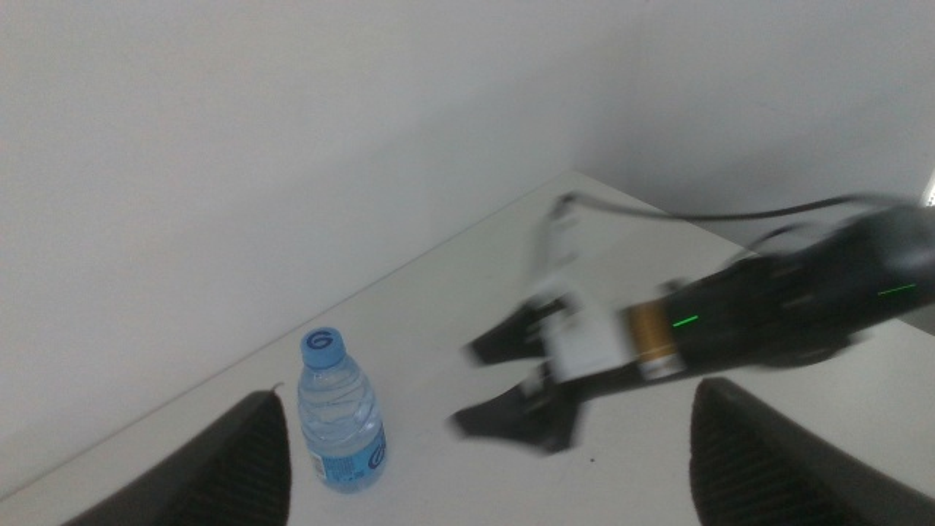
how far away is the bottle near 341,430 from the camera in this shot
Around 50.4 centimeters.
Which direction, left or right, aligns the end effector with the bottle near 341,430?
Left.
